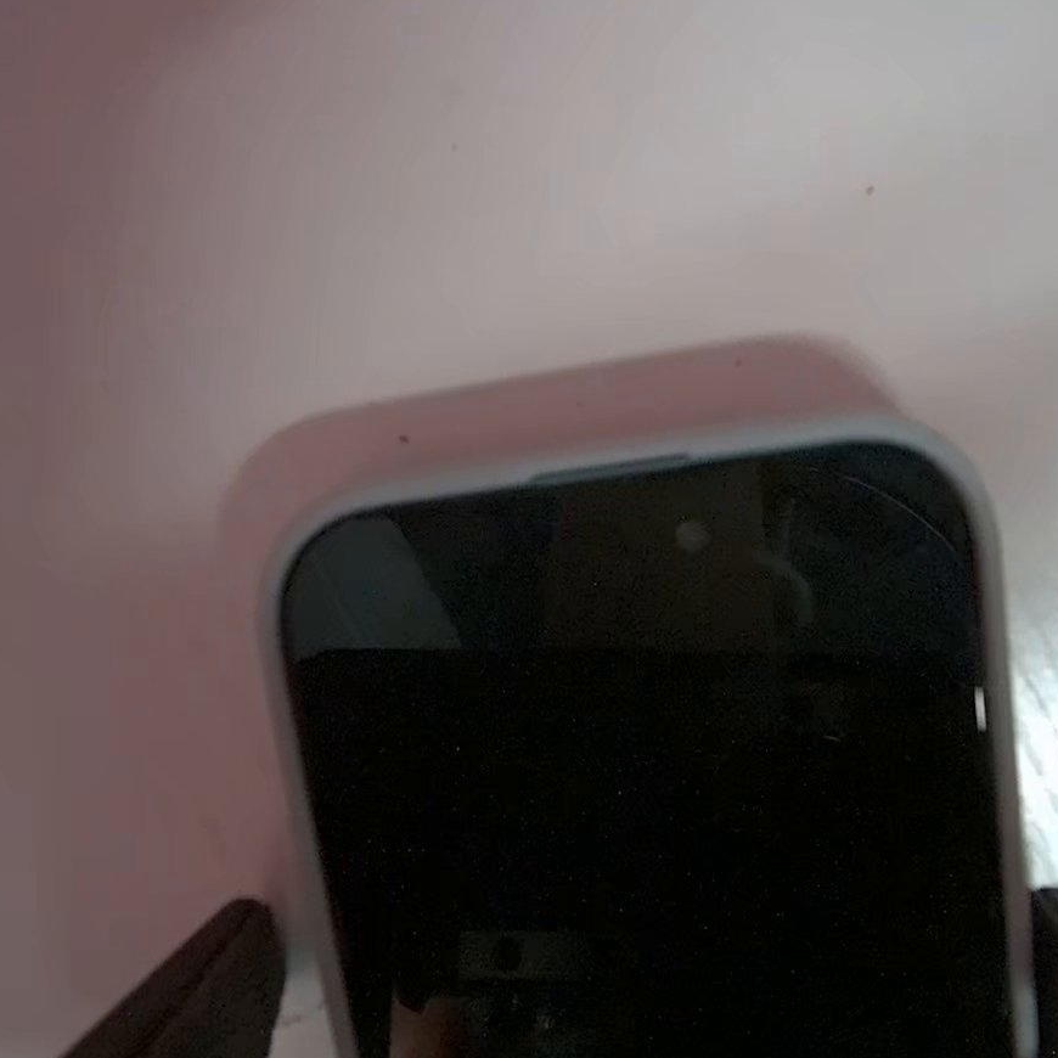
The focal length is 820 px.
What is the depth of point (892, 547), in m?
0.08
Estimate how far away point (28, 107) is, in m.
0.09
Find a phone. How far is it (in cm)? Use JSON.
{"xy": [642, 673], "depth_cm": 8.4}
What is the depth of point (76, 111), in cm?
8.5
